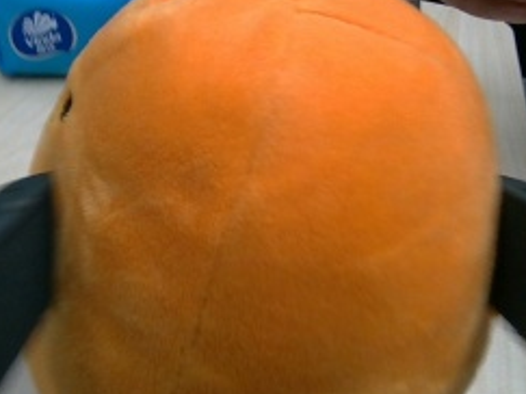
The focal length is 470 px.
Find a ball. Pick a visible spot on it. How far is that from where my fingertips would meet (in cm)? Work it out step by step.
Where the fingertips would meet: pixel (265, 189), depth: about 11.2 cm
Ball: pixel (263, 195), depth: about 6.7 cm
Forward = object depth - fingertip depth = 6.7 - 11.2 = -4.5 cm
Right of the fingertips: about -0.5 cm
Down from the fingertips: about -0.2 cm
Straight-line distance = sqrt(forward^2 + right^2 + down^2) = sqrt((-4.5)^2 + (-0.5)^2 + (-0.2)^2) = 4.5 cm
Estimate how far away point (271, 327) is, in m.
0.07
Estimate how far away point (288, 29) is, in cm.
7.2
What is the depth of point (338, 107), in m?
0.07
